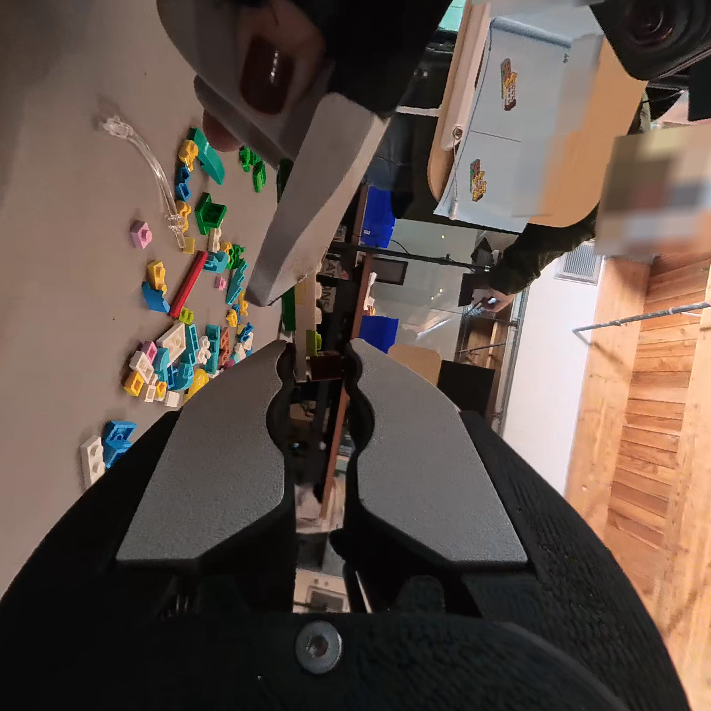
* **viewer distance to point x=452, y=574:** 6.2 centimeters
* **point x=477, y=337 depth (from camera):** 428.8 centimeters
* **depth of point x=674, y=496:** 276.9 centimeters
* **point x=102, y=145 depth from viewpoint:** 13.1 centimeters
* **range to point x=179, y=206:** 18.6 centimeters
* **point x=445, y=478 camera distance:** 7.8 centimeters
